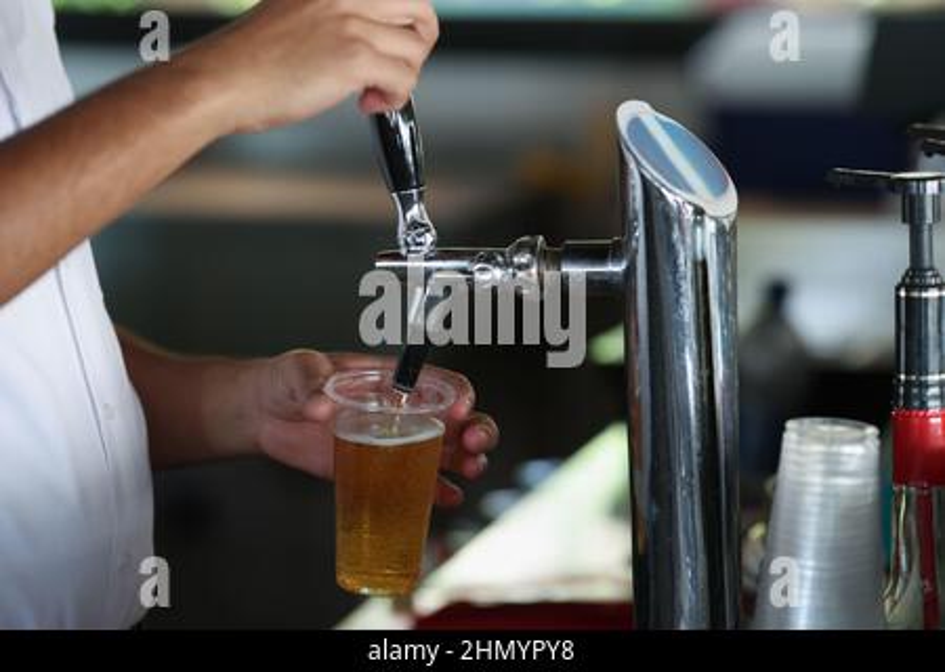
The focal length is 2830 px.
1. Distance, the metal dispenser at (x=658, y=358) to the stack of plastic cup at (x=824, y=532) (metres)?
0.18 m
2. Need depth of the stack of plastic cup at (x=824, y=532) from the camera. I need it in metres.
2.02 m
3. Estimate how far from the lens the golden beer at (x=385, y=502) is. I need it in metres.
2.05 m
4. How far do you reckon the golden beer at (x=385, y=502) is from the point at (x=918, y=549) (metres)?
0.39 m
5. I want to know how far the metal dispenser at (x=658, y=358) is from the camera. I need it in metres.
1.99 m
